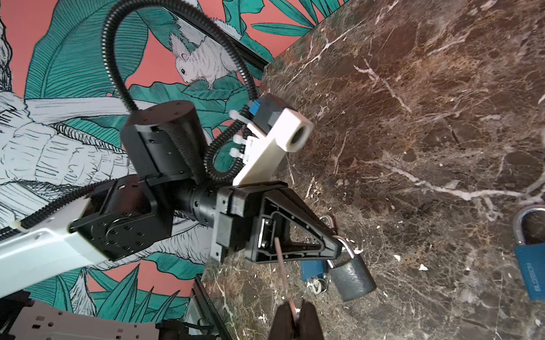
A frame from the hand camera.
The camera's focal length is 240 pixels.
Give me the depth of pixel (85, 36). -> 66.2 cm
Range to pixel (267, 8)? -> 65.8 cm
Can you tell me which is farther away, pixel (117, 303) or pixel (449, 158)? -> pixel (117, 303)
